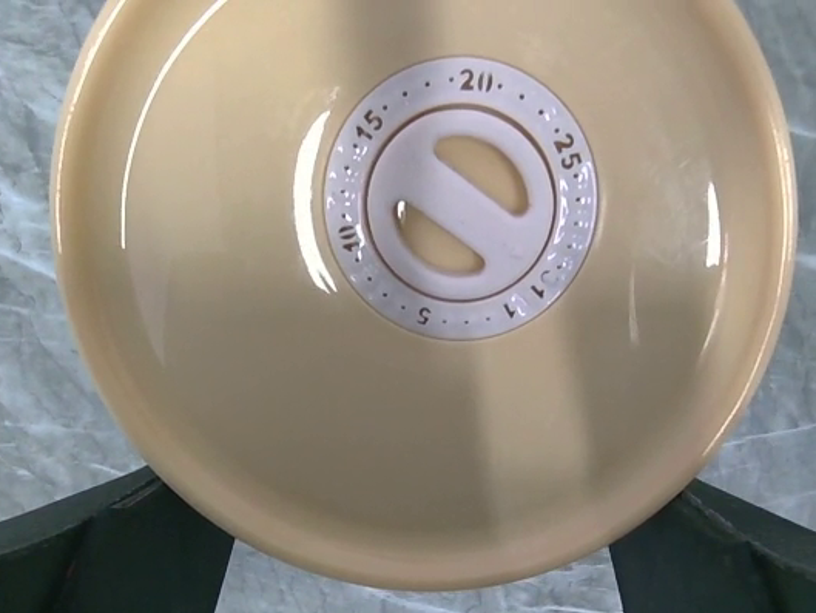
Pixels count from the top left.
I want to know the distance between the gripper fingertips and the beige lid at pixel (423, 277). 6.4 cm
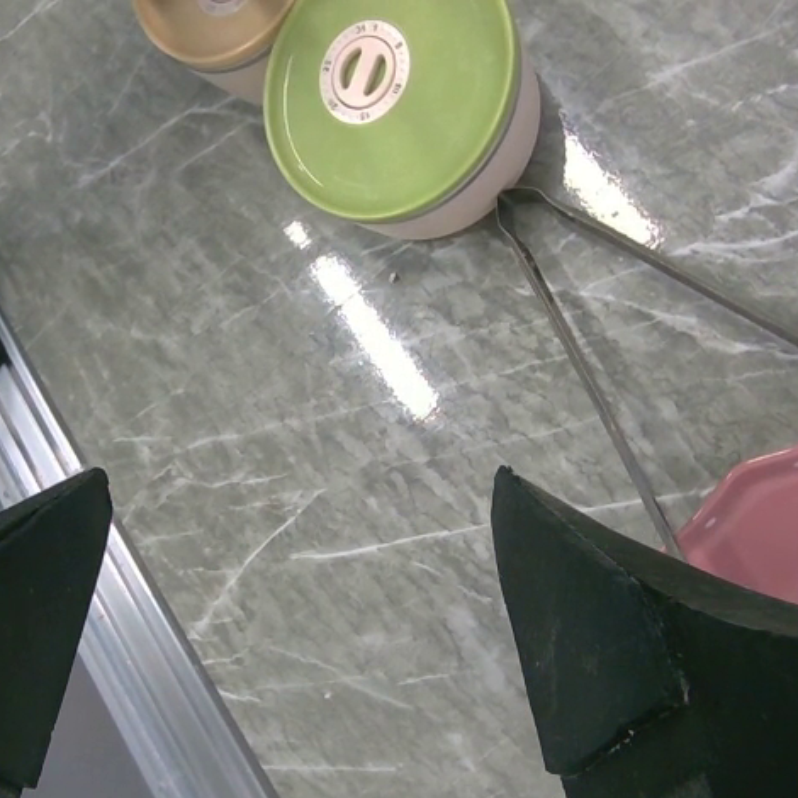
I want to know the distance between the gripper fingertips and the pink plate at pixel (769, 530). 23.7 cm
